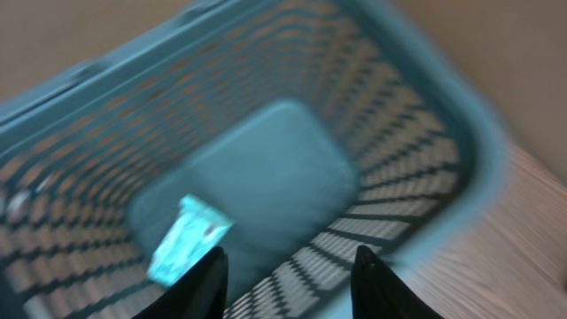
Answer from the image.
(1) Is the gripper's fingertip position past the basket @ <270, 109> after moving 12 inches forward?
a) No
b) Yes
Solution: a
(2) Tell me: which way should the gripper move sideways to avoid the teal packet, left or right?
a) left
b) right
Solution: b
(3) So if the teal packet @ <199, 229> were to go to where the basket @ <270, 109> is, what's that move in the camera's left/right, up/down and forward/back?
a) 4.1 inches to the left / 7.7 inches down / 3.0 inches forward
b) 4.1 inches to the left / 7.7 inches up / 3.0 inches forward
c) 4.1 inches to the right / 7.7 inches up / 3.0 inches forward
d) 4.1 inches to the right / 7.7 inches down / 3.0 inches forward
Solution: c
